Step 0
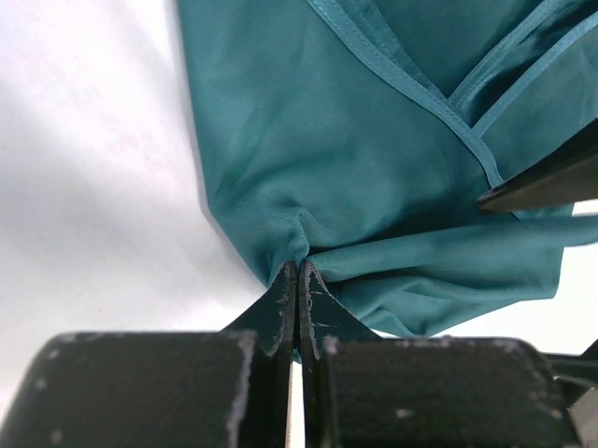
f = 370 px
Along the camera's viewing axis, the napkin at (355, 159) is 6.4 in out.
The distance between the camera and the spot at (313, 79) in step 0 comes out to 5.8 in.
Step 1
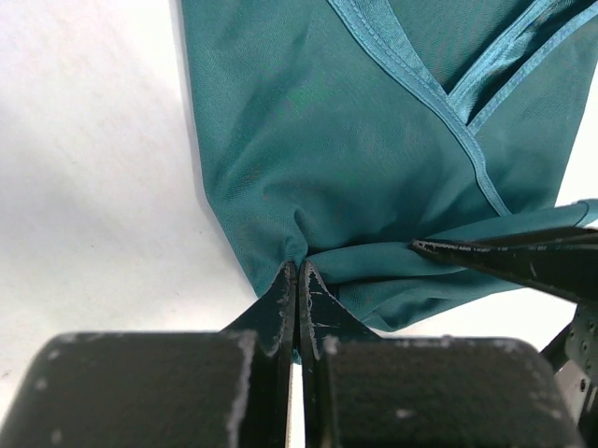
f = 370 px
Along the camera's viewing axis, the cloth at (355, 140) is 6.3 in out.
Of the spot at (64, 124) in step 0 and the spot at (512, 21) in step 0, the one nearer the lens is the spot at (64, 124) in step 0.
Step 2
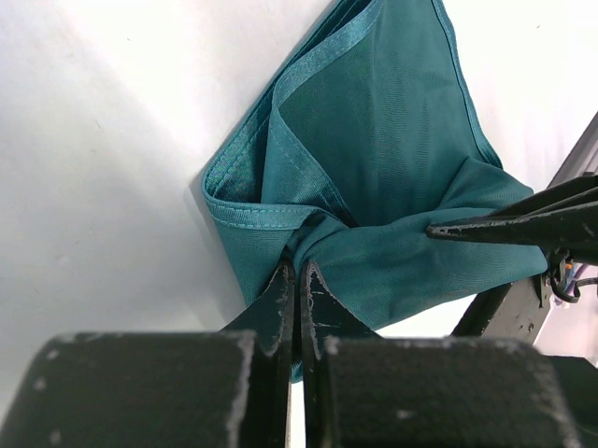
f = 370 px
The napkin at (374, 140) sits 7.2 in from the camera.
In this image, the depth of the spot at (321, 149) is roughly 6.5 in.
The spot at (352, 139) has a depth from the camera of 6.9 in.
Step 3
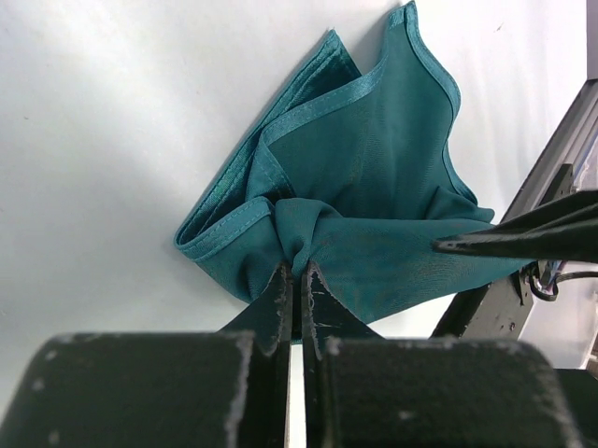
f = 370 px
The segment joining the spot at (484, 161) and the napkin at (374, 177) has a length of 6.7 in.
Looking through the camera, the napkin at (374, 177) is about 8.0 in away.
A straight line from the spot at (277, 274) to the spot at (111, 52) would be 3.6 in long.
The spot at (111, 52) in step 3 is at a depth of 4.6 in.
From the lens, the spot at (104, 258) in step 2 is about 4.4 in away.
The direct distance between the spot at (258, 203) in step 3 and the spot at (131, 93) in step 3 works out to 2.4 in.
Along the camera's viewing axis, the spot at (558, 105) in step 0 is 7.9 in out.
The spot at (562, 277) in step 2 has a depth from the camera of 16.3 in.
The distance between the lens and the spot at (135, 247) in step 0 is 5.6 in.
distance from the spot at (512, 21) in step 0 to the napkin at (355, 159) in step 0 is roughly 4.3 in
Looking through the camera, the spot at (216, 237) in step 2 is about 5.4 in away.
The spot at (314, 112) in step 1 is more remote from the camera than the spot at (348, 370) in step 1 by 4.7 in.
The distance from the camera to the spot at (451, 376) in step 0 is 1.2 in.
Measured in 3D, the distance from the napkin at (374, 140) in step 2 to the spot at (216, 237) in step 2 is 3.8 in.
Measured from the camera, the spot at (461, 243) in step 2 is 7.5 in away.
